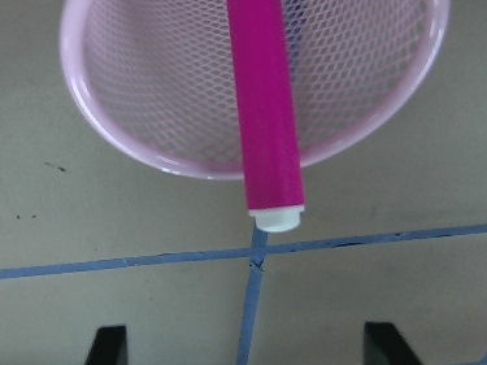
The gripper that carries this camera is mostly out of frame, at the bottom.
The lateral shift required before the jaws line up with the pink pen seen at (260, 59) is 2 millimetres right.
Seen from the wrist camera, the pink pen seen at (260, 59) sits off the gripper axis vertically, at 78 millimetres up.
